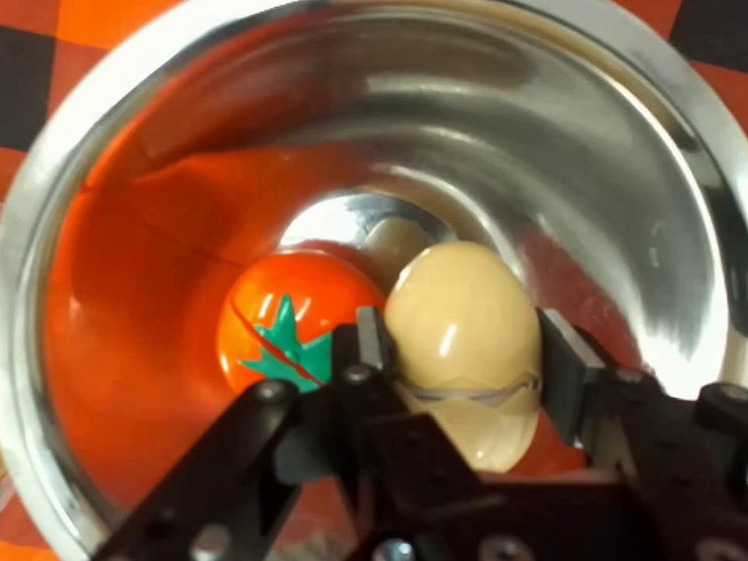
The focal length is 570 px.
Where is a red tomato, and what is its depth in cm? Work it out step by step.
Location: (298, 294)
Edge pixels: (237, 390), (335, 258)
Size in pixels = √((335 - 237)² + (390 - 258)²) = 164 px
Real size ≈ 5.2 cm
Depth = focal length · real size / size in pixels = 570 · 5.2 / 164 = 18.1 cm
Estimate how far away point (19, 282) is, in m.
0.147
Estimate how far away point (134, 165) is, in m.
0.159
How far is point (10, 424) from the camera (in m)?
0.151
